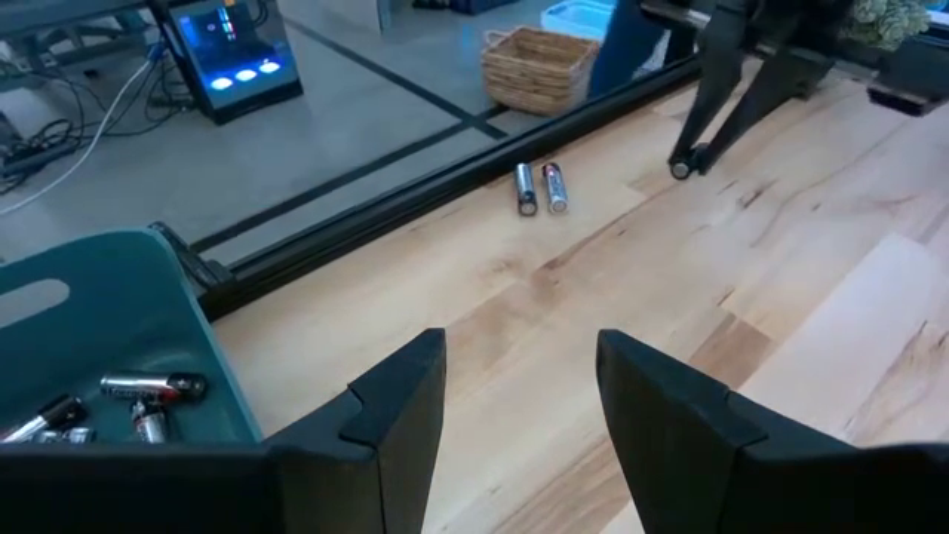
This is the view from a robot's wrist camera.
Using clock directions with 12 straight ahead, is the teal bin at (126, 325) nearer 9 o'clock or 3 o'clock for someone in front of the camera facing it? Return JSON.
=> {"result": "3 o'clock"}
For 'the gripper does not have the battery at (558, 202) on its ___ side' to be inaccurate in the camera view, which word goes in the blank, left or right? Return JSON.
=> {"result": "right"}
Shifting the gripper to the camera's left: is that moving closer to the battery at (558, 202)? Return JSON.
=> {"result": "no"}
